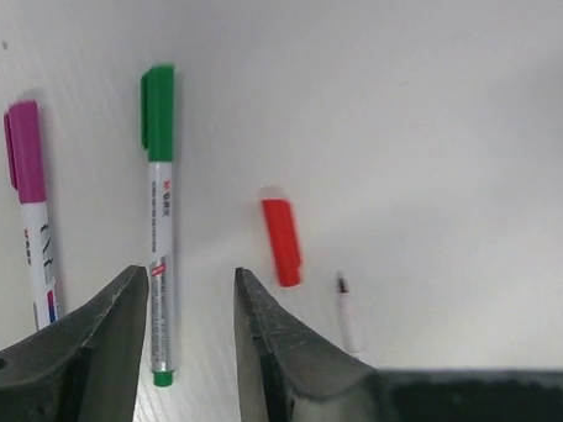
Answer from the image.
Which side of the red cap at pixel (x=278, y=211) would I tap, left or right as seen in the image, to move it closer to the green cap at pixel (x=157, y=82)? right
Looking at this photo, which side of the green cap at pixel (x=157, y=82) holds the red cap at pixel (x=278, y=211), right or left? right
